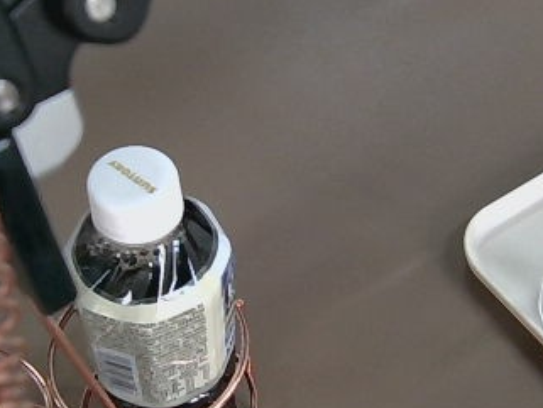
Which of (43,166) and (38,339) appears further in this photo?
(38,339)

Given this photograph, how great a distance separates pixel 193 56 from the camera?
2.018 ft

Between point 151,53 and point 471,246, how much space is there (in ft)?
0.984

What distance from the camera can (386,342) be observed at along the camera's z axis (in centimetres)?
44.2

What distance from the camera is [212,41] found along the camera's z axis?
24.51 inches

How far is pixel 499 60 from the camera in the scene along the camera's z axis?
57.3 centimetres

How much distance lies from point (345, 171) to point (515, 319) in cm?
14.9

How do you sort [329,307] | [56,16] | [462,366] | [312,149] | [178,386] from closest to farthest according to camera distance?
1. [56,16]
2. [178,386]
3. [462,366]
4. [329,307]
5. [312,149]

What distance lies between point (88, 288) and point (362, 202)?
0.272m

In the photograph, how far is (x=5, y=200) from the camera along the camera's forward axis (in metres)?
0.123

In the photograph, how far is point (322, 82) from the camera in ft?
1.907

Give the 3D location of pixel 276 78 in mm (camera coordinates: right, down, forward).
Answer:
(4, -92, 588)

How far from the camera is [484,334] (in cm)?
43.9

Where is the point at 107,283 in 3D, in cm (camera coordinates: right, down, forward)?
(-5.6, 2.7, 26.4)

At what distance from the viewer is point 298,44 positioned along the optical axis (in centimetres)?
60.9

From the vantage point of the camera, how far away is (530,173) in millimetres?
506

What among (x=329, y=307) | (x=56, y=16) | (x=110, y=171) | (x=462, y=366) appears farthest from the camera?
(x=329, y=307)

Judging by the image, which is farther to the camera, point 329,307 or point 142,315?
point 329,307

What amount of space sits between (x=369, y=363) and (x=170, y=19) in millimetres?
347

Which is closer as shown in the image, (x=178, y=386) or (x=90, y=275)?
(x=90, y=275)

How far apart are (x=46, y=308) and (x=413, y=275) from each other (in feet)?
1.156

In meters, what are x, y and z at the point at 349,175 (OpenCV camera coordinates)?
(0.052, -0.019, 0.523)

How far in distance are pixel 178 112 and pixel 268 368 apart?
0.727 ft
